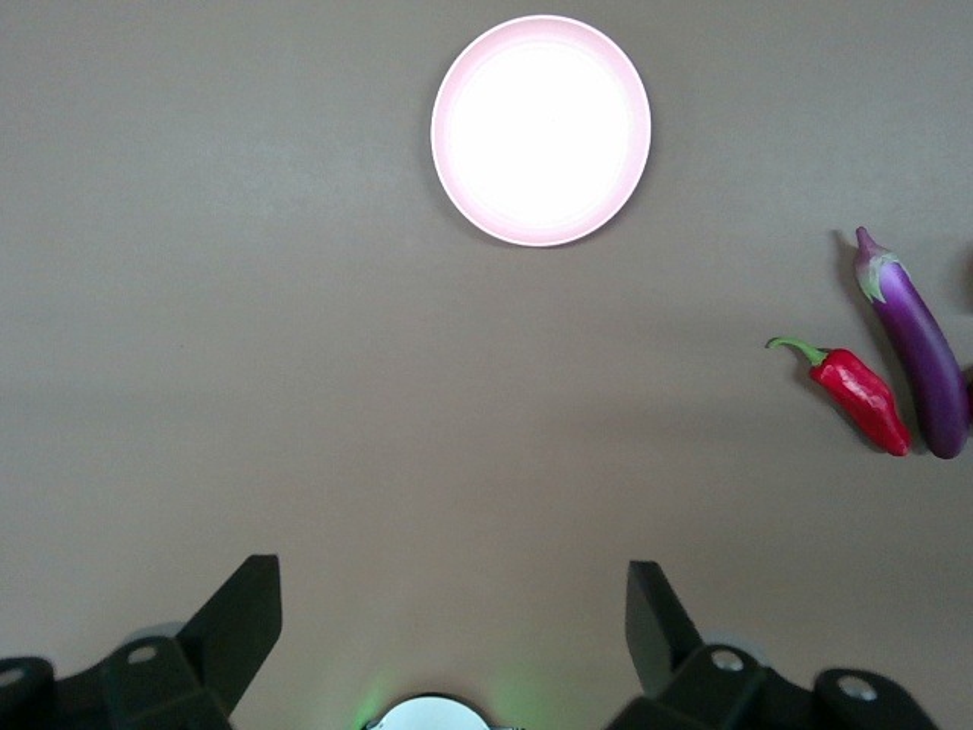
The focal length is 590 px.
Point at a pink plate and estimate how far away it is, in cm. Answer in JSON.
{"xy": [541, 120], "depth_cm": 54.4}
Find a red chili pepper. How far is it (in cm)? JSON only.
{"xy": [853, 384], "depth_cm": 56.0}
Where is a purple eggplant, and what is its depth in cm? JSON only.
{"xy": [931, 365], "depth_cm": 55.1}
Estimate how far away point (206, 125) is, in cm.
56.6
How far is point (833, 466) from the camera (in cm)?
61.3
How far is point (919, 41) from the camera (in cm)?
52.4
